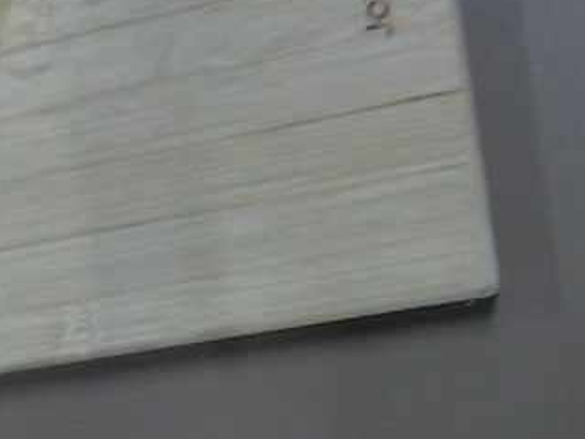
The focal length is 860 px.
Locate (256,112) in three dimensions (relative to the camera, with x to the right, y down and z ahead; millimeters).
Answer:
(-11, -35, 289)

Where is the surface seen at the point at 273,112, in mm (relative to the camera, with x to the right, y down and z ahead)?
(-6, -35, 287)

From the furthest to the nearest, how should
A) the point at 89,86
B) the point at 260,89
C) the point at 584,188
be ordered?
the point at 89,86
the point at 260,89
the point at 584,188

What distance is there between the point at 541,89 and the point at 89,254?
162mm

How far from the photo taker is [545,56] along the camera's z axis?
0.274 meters

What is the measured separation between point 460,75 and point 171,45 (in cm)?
9.9

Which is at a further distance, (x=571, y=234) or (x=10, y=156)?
(x=10, y=156)

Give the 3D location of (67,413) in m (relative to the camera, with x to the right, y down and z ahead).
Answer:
(-0.082, 0.072, 0.324)

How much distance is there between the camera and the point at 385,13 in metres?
0.276

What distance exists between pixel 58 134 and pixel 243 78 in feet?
0.230

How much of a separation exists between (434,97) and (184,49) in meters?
0.088

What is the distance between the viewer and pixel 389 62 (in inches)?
10.81

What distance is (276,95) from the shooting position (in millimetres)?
287

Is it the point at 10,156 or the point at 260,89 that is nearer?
the point at 260,89

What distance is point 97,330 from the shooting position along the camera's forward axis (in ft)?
0.995

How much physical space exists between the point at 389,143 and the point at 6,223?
0.459 feet

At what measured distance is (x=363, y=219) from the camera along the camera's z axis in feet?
0.898

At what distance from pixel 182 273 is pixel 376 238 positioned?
0.223ft

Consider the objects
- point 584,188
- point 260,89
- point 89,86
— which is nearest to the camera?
point 584,188

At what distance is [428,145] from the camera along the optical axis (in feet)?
0.879

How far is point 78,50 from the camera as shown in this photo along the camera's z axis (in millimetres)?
313

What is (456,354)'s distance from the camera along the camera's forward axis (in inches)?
10.90

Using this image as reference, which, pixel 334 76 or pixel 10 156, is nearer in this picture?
pixel 334 76
